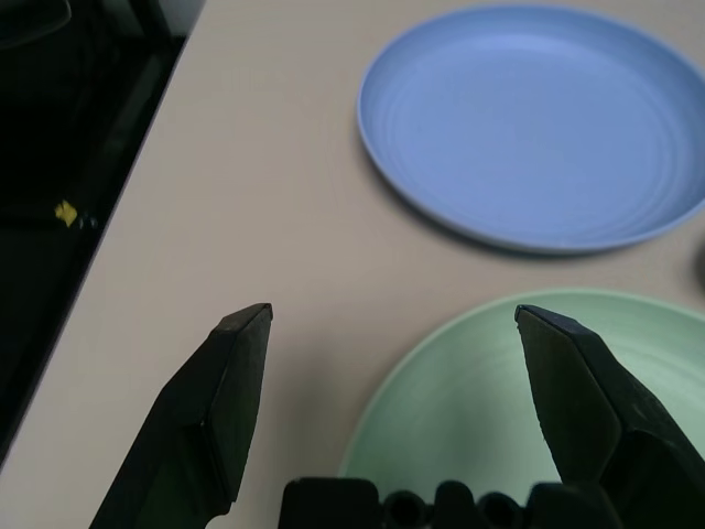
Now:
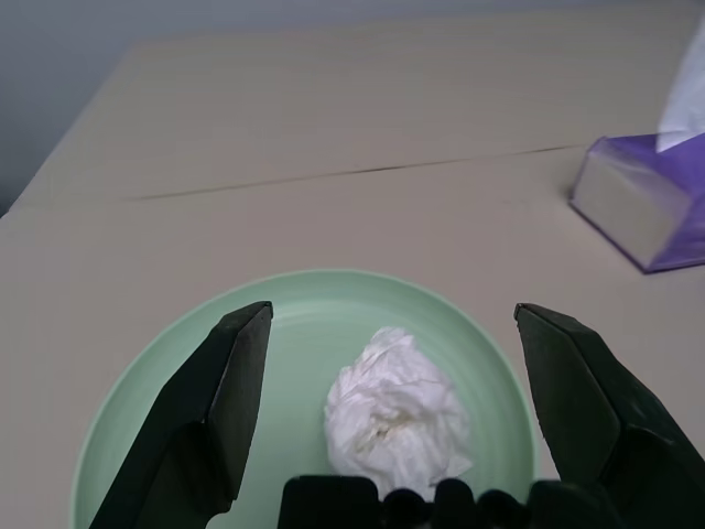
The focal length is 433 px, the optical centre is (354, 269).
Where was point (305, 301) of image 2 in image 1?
[521, 30]
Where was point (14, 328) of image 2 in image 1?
[252, 37]
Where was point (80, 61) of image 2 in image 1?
out of view
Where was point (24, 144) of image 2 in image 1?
out of view
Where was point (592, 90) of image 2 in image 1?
out of view
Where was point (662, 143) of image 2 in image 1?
out of view
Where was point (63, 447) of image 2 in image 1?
[314, 116]
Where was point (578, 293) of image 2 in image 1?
out of view
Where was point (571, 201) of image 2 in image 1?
out of view
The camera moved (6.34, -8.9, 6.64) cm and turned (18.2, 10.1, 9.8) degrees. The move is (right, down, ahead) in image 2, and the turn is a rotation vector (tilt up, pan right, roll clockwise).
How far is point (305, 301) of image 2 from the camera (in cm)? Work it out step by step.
Same point in image 1: (521, 30)
Lens distortion: small
Corrected for the turn = (521, 30) rotated by (-18.2, -10.1, -9.8) degrees = (399, 178)
Disparity in y = 178 - 301 = -123 px
Pixels from centre = 178 - 269 = -91 px
Depth = (focal length * move down - pixels from centre * move ahead) / disparity = (433 * (-8.9) - (-91) * 6.64) / (-123) = (-3853.7 - (-604.24)) / (-123) = -3249.46 / (-123) = 26.4 cm
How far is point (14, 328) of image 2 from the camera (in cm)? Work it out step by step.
Same point in image 1: (252, 37)
Lens distortion: small
Corrected for the turn = (252, 37) rotated by (-18.2, -10.1, -9.8) degrees = (156, 209)
Disparity in x = 156 - 14 = 142 px
Pixels from centre = 156 - 354 = -198 px
Depth = (focal length * move right - pixels from centre * move ahead) / disparity = (433 * 6.34 - (-198) * 6.64) / 142 = (2745.22 - (-1314.72)) / 142 = 4059.94 / 142 = 28.6 cm
